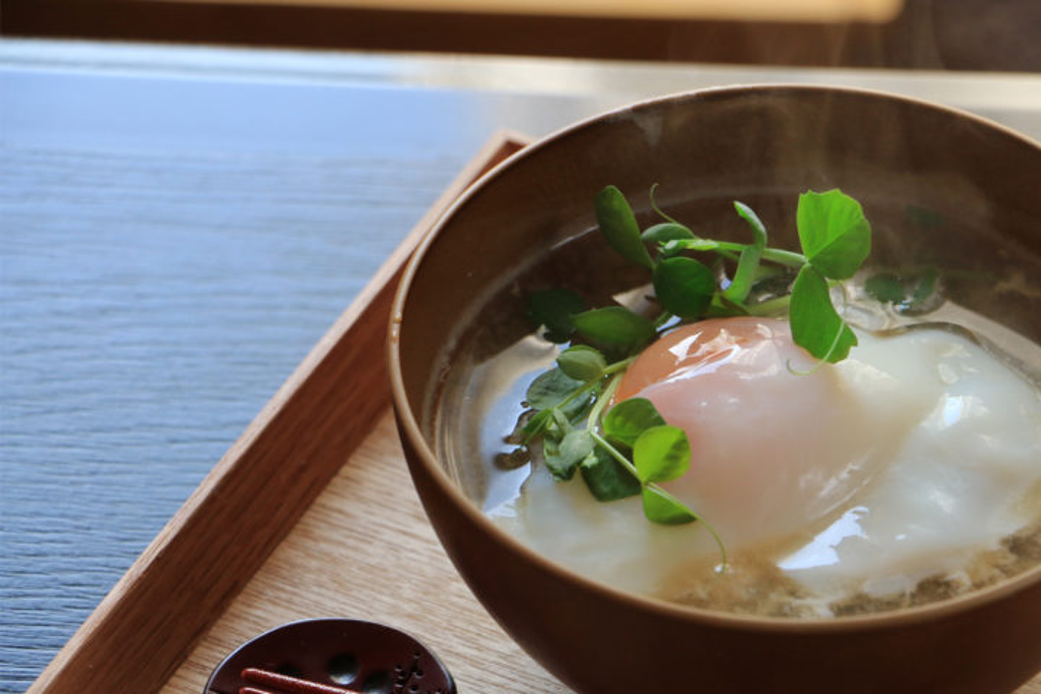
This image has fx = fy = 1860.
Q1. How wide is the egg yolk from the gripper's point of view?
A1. 3.8 cm.

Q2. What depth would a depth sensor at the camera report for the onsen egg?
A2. 28.1 cm.

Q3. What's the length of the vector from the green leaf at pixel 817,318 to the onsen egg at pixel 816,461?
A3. 2.2 cm.

